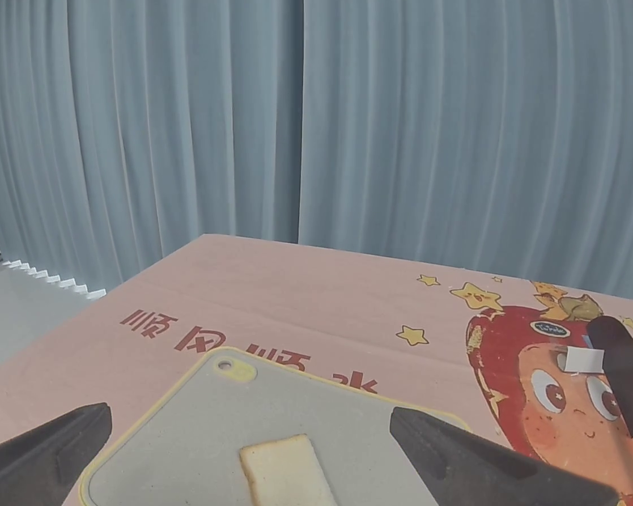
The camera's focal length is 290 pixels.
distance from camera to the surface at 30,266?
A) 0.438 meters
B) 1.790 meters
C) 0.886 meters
B
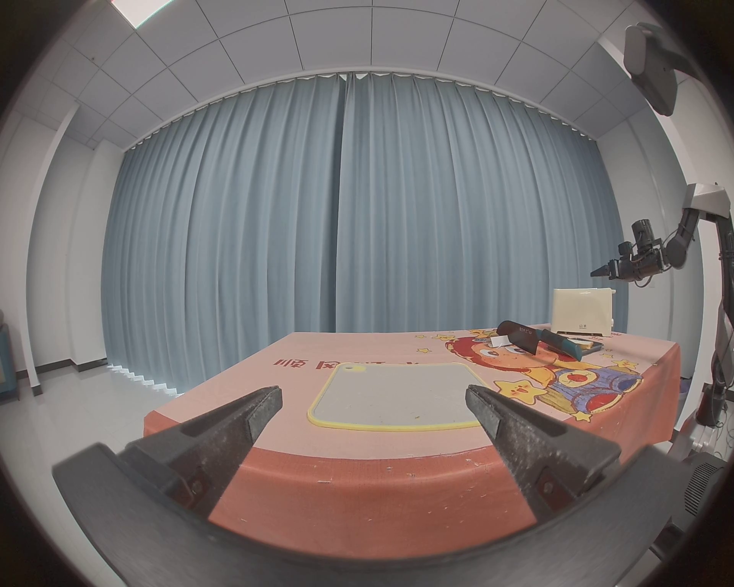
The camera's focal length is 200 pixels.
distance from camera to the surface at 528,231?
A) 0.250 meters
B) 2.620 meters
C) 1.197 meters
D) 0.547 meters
C
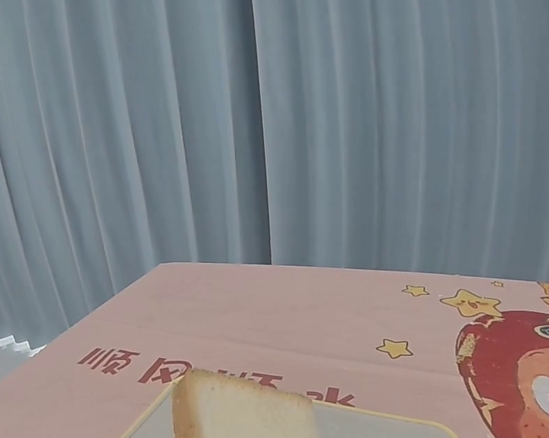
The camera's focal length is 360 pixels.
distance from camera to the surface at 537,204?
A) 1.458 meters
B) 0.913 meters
B
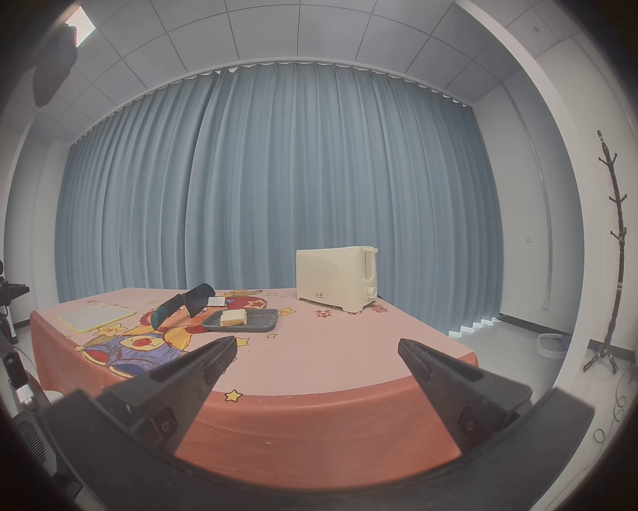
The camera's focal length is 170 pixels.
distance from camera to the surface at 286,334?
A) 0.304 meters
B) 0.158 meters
A
